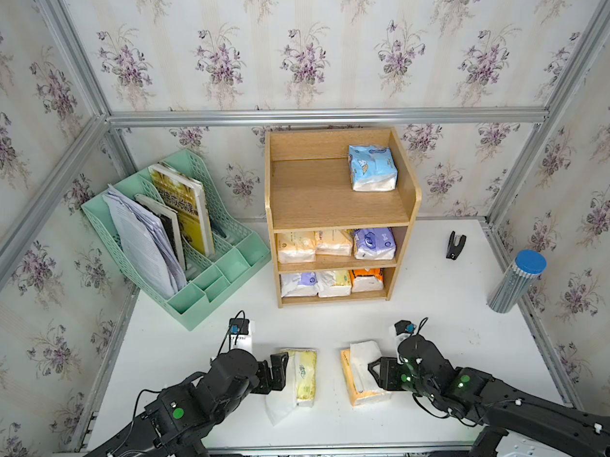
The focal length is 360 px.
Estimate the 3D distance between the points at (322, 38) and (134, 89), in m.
0.499
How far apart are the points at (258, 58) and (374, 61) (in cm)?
28.9
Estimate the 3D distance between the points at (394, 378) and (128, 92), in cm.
95.7
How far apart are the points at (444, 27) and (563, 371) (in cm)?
92.3
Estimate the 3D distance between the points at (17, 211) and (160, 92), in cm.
44.7
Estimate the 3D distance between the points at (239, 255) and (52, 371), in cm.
51.5
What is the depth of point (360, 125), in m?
1.028
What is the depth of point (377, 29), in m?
0.833
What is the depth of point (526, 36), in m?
0.846
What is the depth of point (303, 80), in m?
0.921
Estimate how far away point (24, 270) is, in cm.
72.2
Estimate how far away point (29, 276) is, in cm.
73.4
